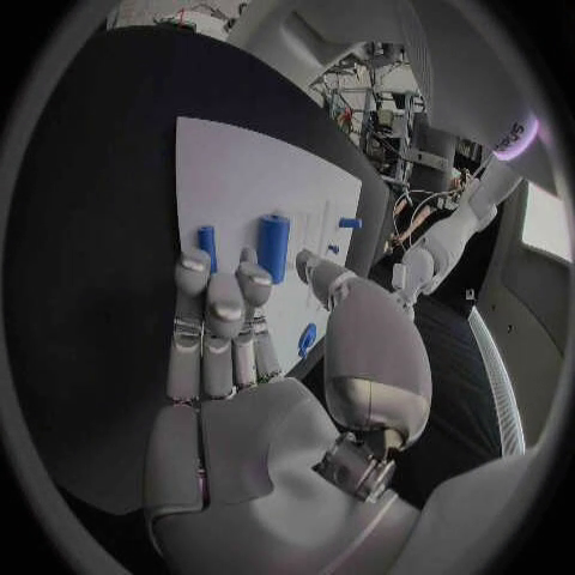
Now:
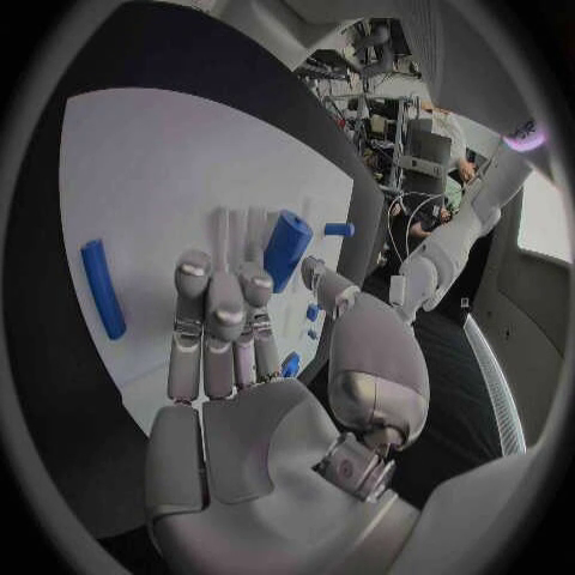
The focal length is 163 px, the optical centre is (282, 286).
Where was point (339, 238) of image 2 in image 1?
[350, 231]
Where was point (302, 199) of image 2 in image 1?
[324, 201]
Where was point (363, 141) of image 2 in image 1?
[370, 134]
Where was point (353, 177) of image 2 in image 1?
[361, 180]
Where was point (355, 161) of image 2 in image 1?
[362, 166]
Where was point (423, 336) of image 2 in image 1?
[425, 324]
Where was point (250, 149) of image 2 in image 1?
[293, 170]
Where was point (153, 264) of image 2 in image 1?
[232, 247]
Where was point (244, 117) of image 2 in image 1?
[289, 148]
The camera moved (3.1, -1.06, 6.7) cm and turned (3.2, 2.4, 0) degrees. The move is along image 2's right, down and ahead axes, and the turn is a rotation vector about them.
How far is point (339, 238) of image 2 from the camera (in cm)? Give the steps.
Same point in image 1: (350, 231)
Lens distortion: too large to triangulate
Depth by eye: about 30.5 cm
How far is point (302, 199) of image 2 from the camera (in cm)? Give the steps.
Same point in image 1: (324, 201)
Lens distortion: too large to triangulate
Depth by eye: about 18.3 cm
